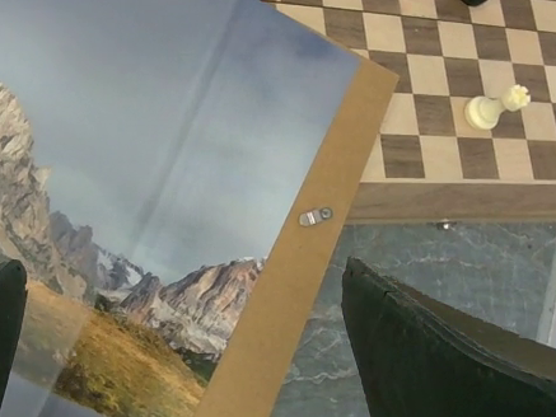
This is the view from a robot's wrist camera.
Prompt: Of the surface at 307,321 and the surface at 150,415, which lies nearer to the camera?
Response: The surface at 150,415

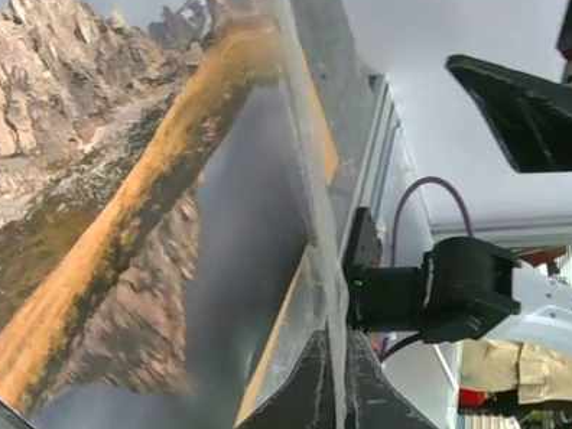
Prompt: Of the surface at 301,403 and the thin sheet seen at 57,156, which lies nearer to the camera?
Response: The surface at 301,403

